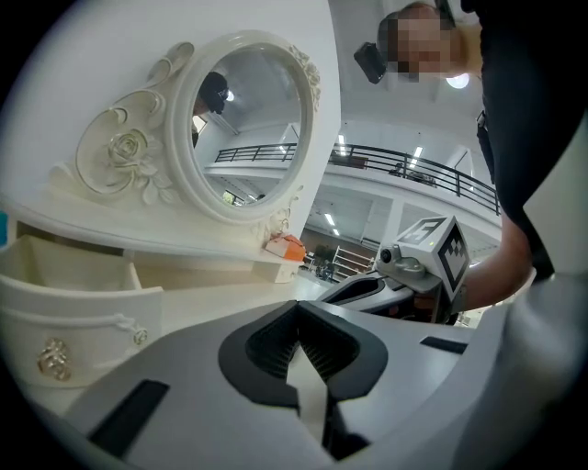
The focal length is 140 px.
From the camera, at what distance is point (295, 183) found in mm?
557

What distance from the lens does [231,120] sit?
422.7 cm

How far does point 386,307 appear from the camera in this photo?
0.327ft

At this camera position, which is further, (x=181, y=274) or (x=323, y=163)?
(x=323, y=163)

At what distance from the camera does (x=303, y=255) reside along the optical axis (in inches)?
22.89

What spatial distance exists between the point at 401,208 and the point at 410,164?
138.4cm

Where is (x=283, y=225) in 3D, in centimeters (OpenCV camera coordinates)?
(-5.0, -3.6, 57.5)

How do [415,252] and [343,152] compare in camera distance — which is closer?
[415,252]

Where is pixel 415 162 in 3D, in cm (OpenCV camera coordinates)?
(285.5, -169.4, 246.2)

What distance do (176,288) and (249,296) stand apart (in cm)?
15.5

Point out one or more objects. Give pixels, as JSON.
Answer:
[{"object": "open drawer", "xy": [73, 274]}]

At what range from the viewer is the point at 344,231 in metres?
5.117

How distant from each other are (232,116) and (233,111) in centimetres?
19.0

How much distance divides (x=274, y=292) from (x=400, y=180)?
10.132 feet

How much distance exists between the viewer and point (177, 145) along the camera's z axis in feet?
0.579

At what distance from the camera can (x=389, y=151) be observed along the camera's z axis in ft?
8.849

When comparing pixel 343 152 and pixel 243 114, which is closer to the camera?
pixel 343 152

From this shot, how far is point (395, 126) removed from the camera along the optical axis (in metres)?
2.683
